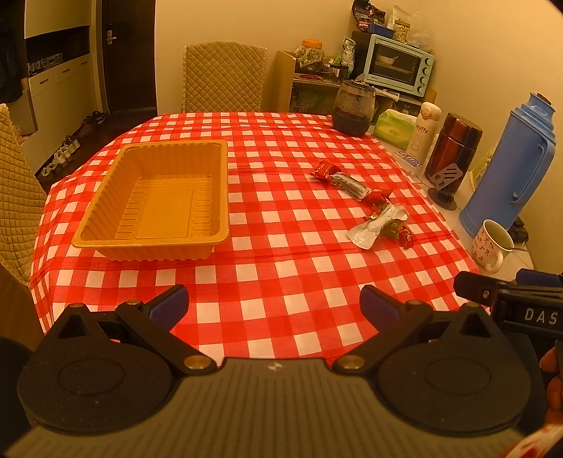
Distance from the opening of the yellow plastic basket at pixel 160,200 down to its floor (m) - 0.063 metres
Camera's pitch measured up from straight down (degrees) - 46 deg
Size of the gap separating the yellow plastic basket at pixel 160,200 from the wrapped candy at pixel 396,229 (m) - 0.266 metres
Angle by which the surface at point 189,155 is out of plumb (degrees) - 16 deg
